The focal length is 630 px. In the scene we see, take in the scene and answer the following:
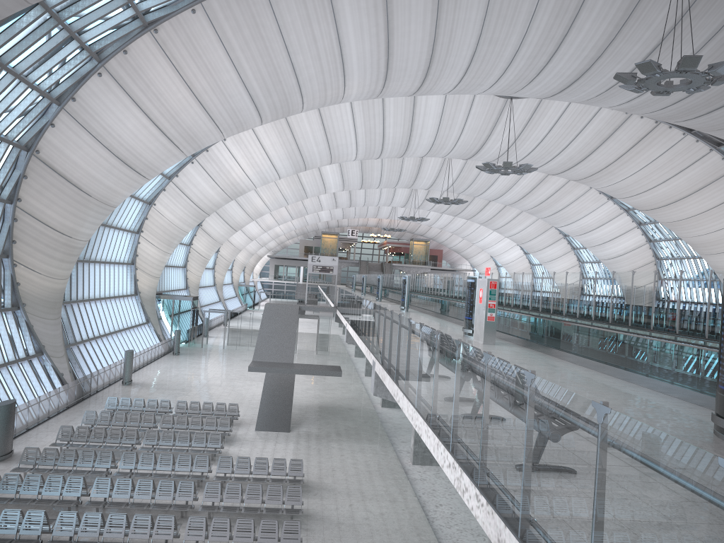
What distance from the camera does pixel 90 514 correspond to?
14.1 metres

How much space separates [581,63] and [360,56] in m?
10.3

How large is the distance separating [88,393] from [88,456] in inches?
503

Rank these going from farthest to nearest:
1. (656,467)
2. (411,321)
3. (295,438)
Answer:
(295,438) → (411,321) → (656,467)

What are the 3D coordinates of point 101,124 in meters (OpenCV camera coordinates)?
(-10.55, -5.94, 25.39)

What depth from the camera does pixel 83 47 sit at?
853 inches

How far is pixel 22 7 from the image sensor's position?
584 inches

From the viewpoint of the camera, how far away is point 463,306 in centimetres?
2490

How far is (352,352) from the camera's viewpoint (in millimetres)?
55967

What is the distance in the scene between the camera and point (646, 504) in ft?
8.35

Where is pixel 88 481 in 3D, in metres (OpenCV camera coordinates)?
(-8.09, 6.21, 18.52)

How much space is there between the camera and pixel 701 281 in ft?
40.4

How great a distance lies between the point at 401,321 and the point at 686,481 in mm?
7249

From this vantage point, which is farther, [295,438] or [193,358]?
[193,358]

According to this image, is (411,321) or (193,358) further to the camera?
(193,358)

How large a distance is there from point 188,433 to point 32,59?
1338cm

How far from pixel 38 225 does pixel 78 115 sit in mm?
5393

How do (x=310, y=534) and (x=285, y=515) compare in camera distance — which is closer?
(x=310, y=534)

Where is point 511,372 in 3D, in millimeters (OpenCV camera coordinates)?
(1028, 697, 4309)

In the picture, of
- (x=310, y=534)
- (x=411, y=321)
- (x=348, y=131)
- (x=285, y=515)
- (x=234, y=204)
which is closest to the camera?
(x=411, y=321)

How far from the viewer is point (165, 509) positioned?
15.8 m

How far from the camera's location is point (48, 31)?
19567mm

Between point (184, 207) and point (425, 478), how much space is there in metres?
30.3
